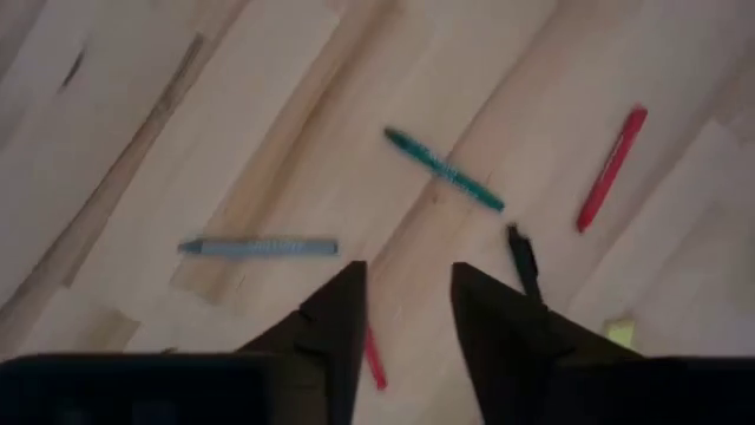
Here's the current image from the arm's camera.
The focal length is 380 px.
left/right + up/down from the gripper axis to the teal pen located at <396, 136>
left: 0.001 metres, up: 0.023 metres
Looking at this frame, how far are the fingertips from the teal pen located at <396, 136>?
0.127 metres
